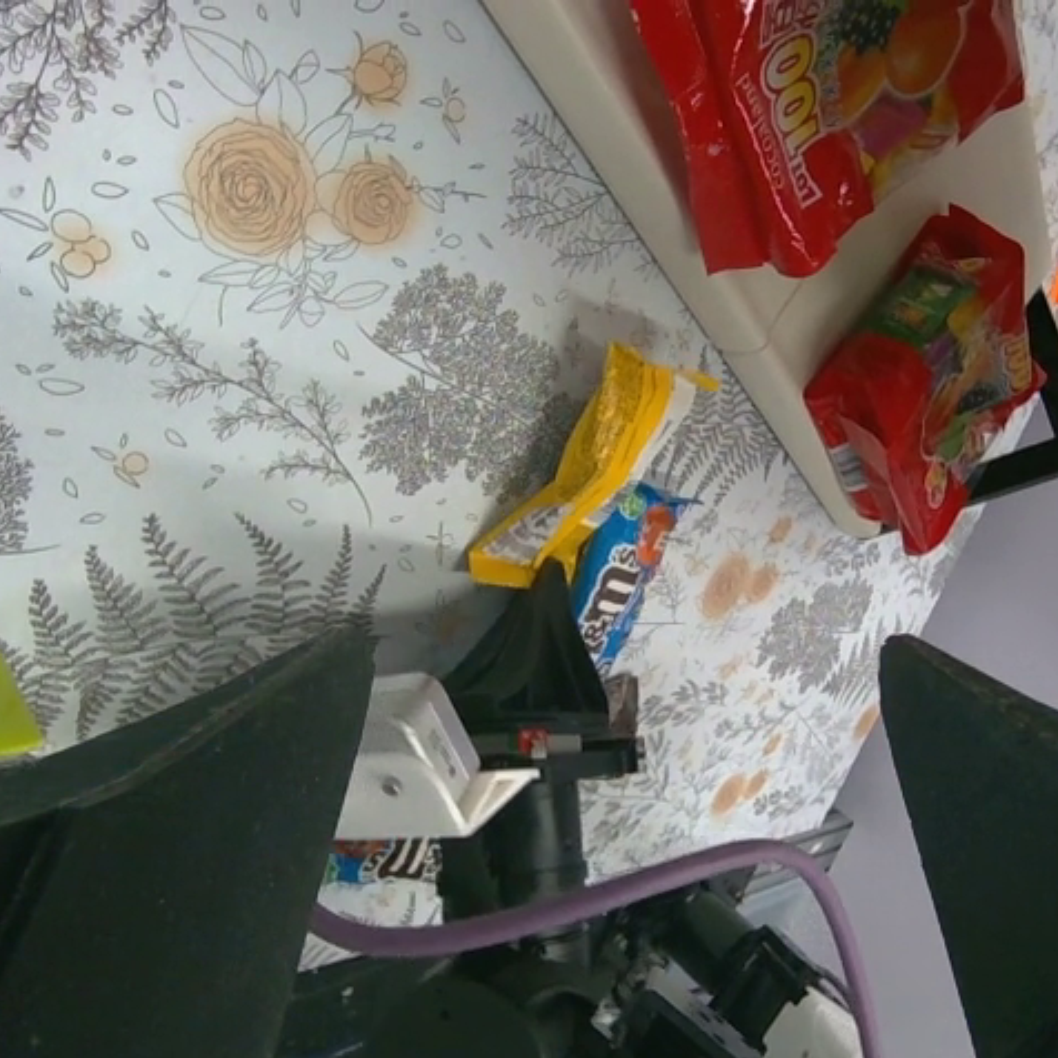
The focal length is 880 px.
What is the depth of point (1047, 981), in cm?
8.9
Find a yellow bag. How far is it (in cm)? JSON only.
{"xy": [639, 405], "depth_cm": 37.5}
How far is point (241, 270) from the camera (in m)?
0.271
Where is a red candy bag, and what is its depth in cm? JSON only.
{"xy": [812, 101], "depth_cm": 32.0}
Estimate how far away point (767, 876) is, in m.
0.835
